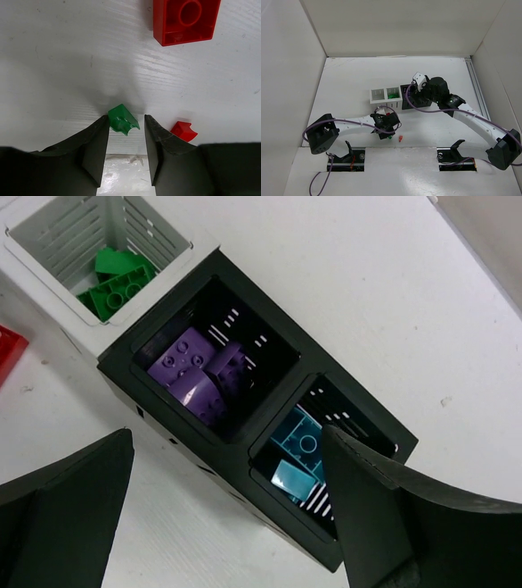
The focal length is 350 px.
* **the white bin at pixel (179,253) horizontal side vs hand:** left
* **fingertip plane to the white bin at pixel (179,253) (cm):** 14.4
